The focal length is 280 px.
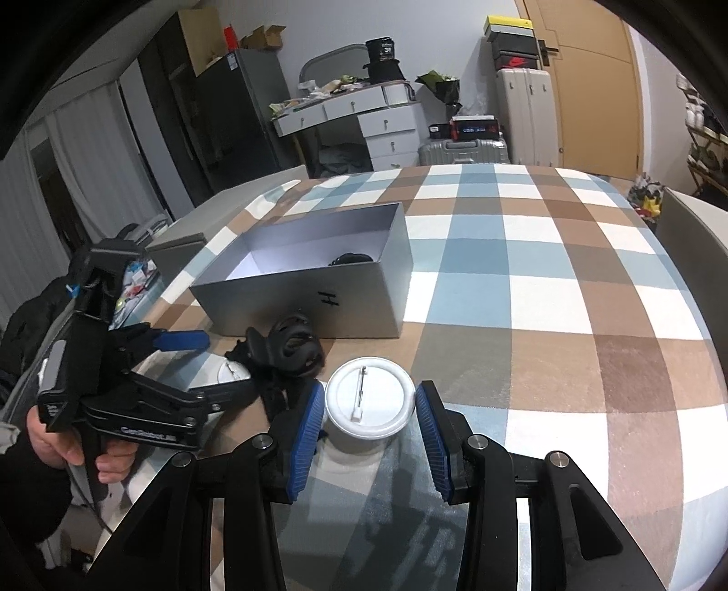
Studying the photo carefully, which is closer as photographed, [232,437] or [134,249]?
[232,437]

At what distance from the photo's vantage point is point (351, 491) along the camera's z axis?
12.7cm

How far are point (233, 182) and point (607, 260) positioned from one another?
8.348 feet

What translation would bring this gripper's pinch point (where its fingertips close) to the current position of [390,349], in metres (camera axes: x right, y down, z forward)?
(0.012, -0.012, 0.065)

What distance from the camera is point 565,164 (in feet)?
4.896

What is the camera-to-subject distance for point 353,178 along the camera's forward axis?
567 mm

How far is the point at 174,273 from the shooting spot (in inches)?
24.72

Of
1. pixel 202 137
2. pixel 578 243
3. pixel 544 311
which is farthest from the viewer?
pixel 202 137

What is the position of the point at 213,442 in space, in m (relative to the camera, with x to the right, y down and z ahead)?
(-0.115, 0.093, 0.166)

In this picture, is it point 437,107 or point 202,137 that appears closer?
point 437,107

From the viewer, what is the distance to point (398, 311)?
0.199 metres

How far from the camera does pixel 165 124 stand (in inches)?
65.87

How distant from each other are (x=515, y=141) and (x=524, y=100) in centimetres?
26.4

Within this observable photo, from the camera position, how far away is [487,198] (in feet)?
1.132

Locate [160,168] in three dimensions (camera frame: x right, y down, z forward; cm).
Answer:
(-225.2, -156.8, 204.8)

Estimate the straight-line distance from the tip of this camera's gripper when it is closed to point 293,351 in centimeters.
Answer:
7.0

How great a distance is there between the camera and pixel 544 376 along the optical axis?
0.478 feet

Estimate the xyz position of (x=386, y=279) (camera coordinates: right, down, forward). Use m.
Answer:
(0.010, -0.023, 0.176)

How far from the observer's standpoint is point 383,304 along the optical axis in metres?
0.187

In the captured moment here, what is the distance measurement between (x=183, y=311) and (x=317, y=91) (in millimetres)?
1817

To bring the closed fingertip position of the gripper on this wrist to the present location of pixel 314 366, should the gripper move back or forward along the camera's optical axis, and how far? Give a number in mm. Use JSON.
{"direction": "forward", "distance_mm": 52}

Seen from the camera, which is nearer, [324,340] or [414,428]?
[414,428]

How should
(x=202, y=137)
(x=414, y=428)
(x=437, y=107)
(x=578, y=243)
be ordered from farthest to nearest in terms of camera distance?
(x=202, y=137)
(x=437, y=107)
(x=578, y=243)
(x=414, y=428)

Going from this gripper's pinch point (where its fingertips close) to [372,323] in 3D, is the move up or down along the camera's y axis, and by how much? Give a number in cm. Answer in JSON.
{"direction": "up", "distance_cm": 3.1}

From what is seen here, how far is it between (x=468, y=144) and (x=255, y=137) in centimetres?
148.4

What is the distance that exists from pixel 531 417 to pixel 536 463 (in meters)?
0.075

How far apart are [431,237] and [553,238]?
0.449ft
